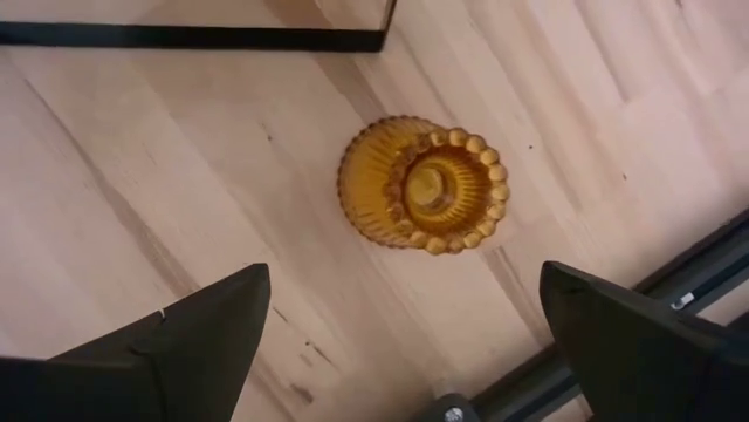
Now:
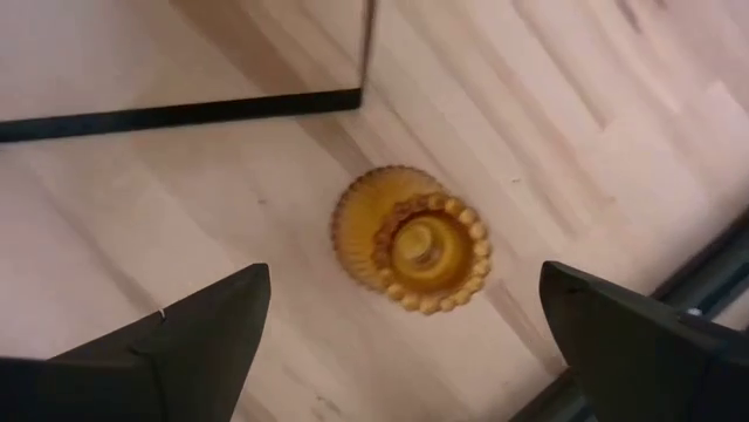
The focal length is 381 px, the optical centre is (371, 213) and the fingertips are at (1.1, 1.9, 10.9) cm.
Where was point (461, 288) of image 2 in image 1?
[472, 231]
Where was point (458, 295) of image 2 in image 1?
[467, 238]
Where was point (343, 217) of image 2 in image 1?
[352, 162]
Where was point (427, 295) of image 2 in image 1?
[437, 237]
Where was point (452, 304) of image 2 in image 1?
[460, 246]
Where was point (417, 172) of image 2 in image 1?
[431, 125]
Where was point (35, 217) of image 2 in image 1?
[31, 129]
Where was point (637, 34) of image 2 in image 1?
[677, 6]
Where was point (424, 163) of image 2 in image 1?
[439, 117]
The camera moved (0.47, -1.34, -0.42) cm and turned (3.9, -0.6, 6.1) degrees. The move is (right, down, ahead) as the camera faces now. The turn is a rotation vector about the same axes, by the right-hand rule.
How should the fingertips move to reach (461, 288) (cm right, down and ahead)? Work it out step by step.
In image 1: (472, 231)
Lens distortion: small
Without the rotation = (472, 231) rotated by (-3.9, 0.6, -6.1) degrees = (479, 246)
Parallax in y = 246 - 288 = -42 px
Pixels from centre = 246 - 213 = 33 px
Depth = (focal length · move down - pixels from centre · move ahead) / parallax = (381 · (-1.34) - 33 · (-0.42)) / (-42) = (-510.54 - (-13.86)) / (-42) = -496.68 / (-42) = 11.8 cm
Right of the camera = (x - centre x) · depth / focal length = (461 - 371) · 11.8 / 381 = 2.8 cm
Down from the camera = (y - centre y) · depth / focal length = (288 - 213) · 11.8 / 381 = 2.3 cm
From the fingertips = (right, down, depth) - fingertips = (2.8, 2.3, 11.8) - (1.1, 1.9, 10.9) = (1.7, 0.4, 0.9) cm
Between the fingers? maybe
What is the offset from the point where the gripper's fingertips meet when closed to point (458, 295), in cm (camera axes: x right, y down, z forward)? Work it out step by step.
In image 1: (467, 238)
Lens distortion: small
Without the rotation = (467, 238) rotated by (-3.9, 0.6, -6.1) degrees = (475, 254)
Parallax in y = 254 - 295 = -41 px
Pixels from centre = 254 - 213 = 41 px
Depth = (focal length · move down - pixels from centre · move ahead) / parallax = (381 · (-1.34) - 41 · (-0.42)) / (-41) = (-510.54 - (-17.22)) / (-41) = -493.32 / (-41) = 12.0 cm
Right of the camera = (x - centre x) · depth / focal length = (458 - 371) · 12.0 / 381 = 2.7 cm
Down from the camera = (y - centre y) · depth / focal length = (295 - 213) · 12.0 / 381 = 2.6 cm
From the fingertips = (right, down, depth) - fingertips = (2.7, 2.6, 12.0) - (1.1, 1.9, 10.9) = (1.6, 0.7, 1.1) cm
Between the fingers? maybe
